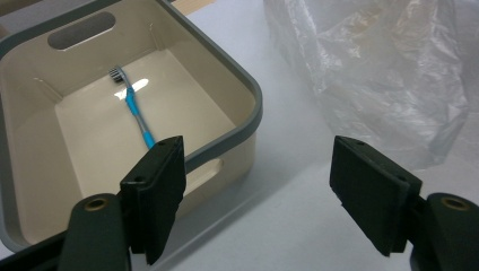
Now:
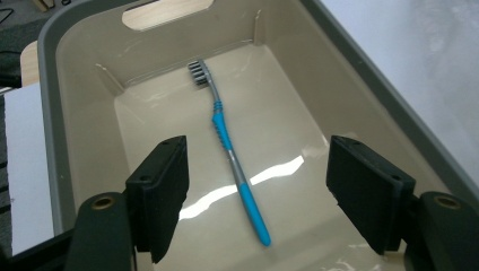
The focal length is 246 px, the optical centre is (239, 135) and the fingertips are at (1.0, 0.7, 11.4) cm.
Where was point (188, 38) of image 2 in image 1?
[104, 52]
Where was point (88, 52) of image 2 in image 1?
[26, 69]
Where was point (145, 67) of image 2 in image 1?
[76, 78]
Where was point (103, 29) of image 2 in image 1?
[35, 51]
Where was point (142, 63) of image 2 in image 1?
[73, 75]
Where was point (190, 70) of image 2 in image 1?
[110, 75]
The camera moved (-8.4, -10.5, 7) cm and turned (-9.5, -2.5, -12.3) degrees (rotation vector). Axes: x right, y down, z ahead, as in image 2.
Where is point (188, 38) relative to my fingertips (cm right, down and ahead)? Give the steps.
Same point in image 1: (104, 52)
Lens distortion: small
With the camera's turn undone = (104, 52) rotated by (9.5, 2.5, 12.3) degrees = (133, -22)
Shift in y = -22 - 38 = -60 px
Pixels from centre = -22 - 135 = -157 px
Depth = (focal length * move down - pixels from centre * move ahead) / shift = (246 * (-10.5) - (-157) * 7) / (-60) = (-2583 - (-1099)) / (-60) = -1484 / (-60) = 24.7 cm
Right of the camera = (x - centre x) * depth / focal length = (188 - 239) * 24.7 / 246 = -5.1 cm
Down from the camera = (y - centre y) * depth / focal length = (38 - 135) * 24.7 / 246 = -9.7 cm
Offset = (right, down, depth) - fingertips = (-5.1, -9.7, 24.7) - (1.0, 0.7, 11.4) = (-6.1, -10.4, 13.3) cm
If I closed now, would that point be between the fingertips? no
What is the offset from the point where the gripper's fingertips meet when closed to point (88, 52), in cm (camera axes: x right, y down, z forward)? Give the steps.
Same point in image 1: (26, 69)
Lens distortion: small
With the camera's turn undone = (26, 69) rotated by (9.5, 2.5, 12.3) degrees = (53, -19)
Shift in y = -19 - 52 = -71 px
Pixels from centre = -19 - 135 = -154 px
Depth = (focal length * move down - pixels from centre * move ahead) / shift = (246 * (-10.5) - (-154) * 7) / (-71) = (-2583 - (-1078)) / (-71) = -1505 / (-71) = 21.2 cm
Right of the camera ≈ -13.2 cm
Down from the camera ≈ -7.2 cm
Offset = (right, down, depth) - fingertips = (-13.2, -7.2, 21.2) - (1.0, 0.7, 11.4) = (-14.2, -7.9, 9.8) cm
If I closed now, would that point be between the fingertips? no
